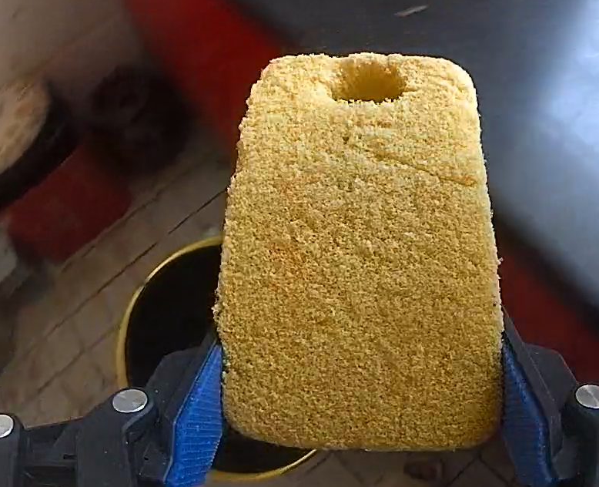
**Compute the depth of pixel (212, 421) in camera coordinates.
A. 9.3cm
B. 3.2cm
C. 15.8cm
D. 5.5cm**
A

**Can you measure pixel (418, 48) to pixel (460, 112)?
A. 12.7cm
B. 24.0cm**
A

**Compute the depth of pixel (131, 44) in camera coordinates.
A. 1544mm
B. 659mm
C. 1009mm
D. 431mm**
C

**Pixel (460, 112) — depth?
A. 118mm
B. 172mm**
A

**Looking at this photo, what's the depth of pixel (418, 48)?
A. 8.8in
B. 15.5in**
A

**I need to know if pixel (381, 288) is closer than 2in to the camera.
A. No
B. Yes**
A

